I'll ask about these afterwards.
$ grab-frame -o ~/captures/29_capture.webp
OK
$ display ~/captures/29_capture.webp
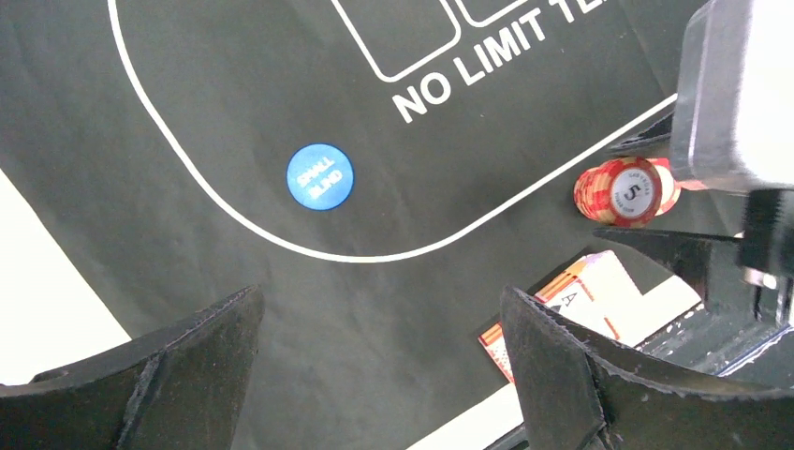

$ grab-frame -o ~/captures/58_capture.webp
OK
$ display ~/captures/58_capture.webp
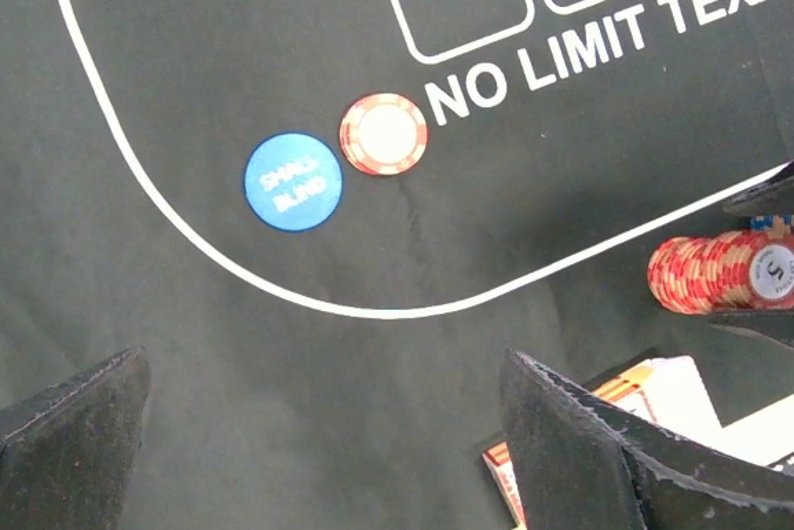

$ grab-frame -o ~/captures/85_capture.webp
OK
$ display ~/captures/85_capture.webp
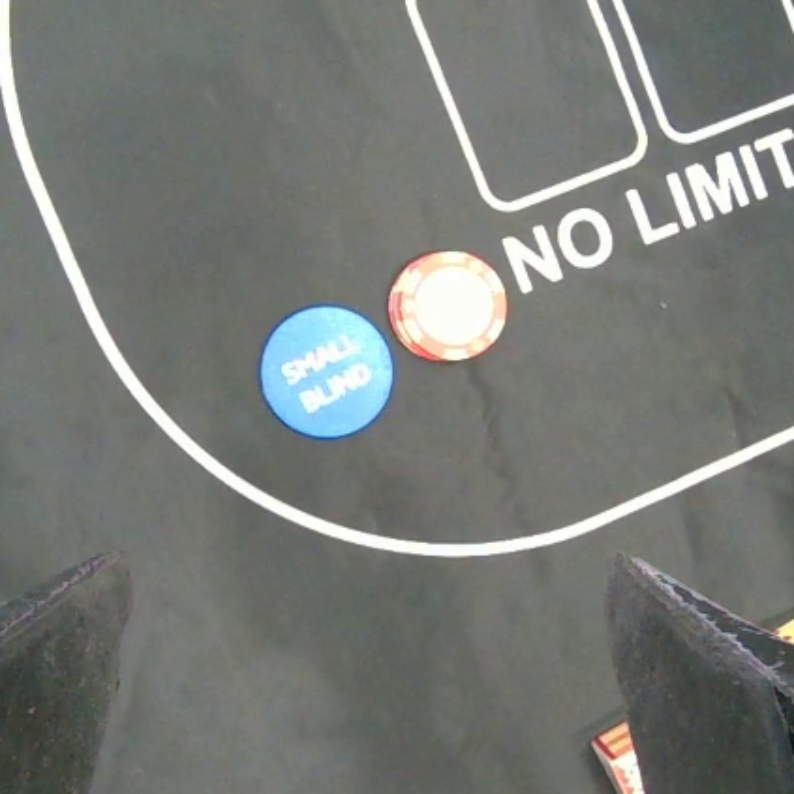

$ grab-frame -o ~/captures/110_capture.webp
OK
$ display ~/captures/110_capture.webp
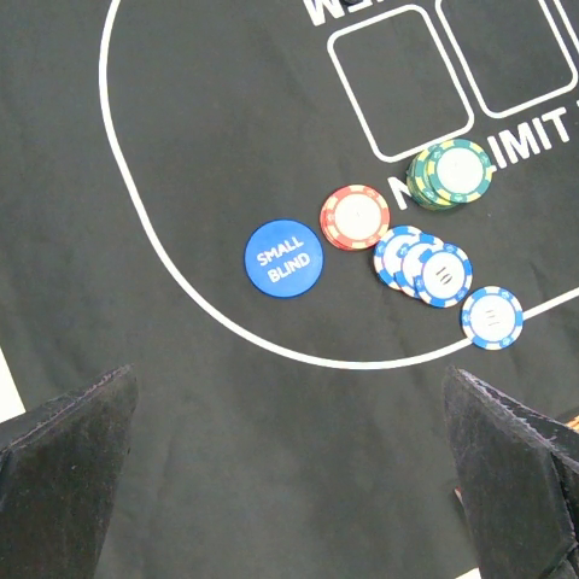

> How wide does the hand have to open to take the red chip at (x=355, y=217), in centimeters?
4.3 cm
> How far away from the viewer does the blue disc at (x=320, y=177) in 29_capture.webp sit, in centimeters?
29.8 cm
